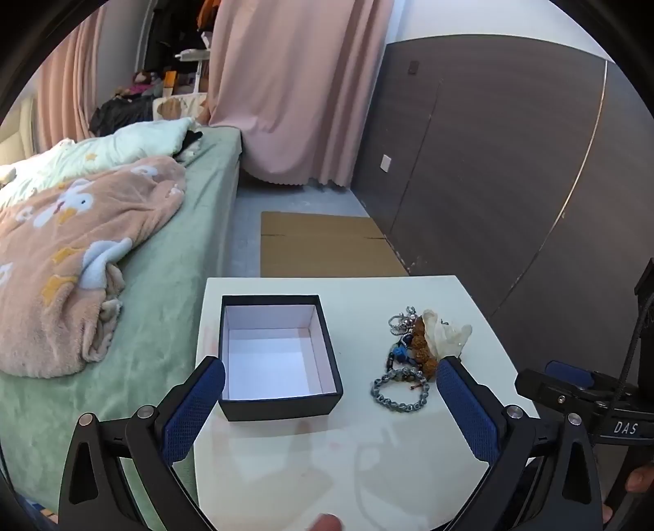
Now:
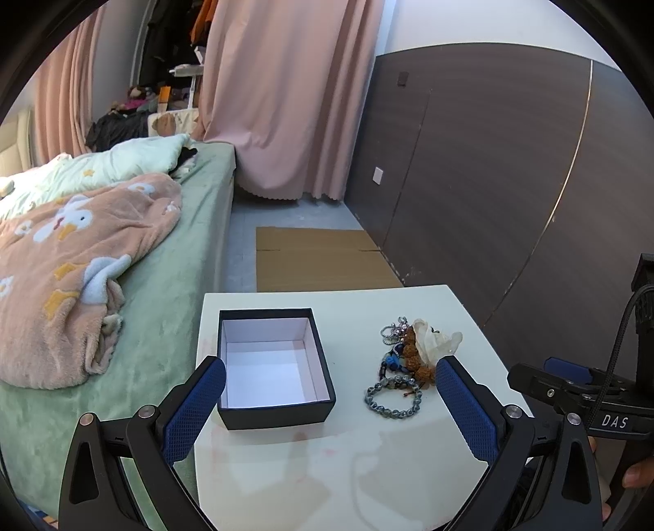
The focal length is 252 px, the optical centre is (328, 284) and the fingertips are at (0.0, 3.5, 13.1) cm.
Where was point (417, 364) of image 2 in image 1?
[426, 356]
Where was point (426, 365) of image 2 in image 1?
[435, 358]
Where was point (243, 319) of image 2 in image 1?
[246, 305]
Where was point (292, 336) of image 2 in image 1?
[297, 323]
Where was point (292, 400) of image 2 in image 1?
[296, 392]
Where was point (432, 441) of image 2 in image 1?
[437, 437]
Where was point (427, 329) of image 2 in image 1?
[437, 320]
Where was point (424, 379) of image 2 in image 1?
[432, 372]
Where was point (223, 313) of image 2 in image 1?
[226, 299]
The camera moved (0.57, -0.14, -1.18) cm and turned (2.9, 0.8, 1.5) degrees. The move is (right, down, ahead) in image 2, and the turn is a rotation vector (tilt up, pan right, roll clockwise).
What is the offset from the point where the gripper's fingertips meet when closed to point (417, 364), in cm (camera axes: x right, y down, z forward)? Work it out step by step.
Same point in image 1: (426, 356)
Lens distortion: small
With the camera's turn undone = (426, 356) rotated by (-2.9, -0.8, -1.5) degrees = (426, 367)
Disparity in x = 426 − 417 = 9 px, too small to triangulate
Depth by eye ≈ 28.0 cm
Right of the camera ≈ 10.8 cm
Down from the camera ≈ 9.7 cm
From the fingertips = (right, down, depth) − fingertips = (10.8, 9.7, 28.0) − (0.0, 3.5, 13.1) = (10.8, 6.2, 14.9) cm
Between the fingers? no
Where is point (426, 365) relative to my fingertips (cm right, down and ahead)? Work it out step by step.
Same point in image 1: (435, 358)
Lens distortion: small
With the camera's turn undone = (435, 358) rotated by (-2.9, -0.8, -1.5) degrees = (435, 369)
Disparity in x = 435 − 426 = 9 px, too small to triangulate
Depth by eye ≈ 28.2 cm
Right of the camera ≈ 12.0 cm
Down from the camera ≈ 10.0 cm
From the fingertips = (right, down, depth) − fingertips = (12.0, 10.0, 28.2) − (0.0, 3.5, 13.1) = (12.0, 6.5, 15.1) cm
Between the fingers? no
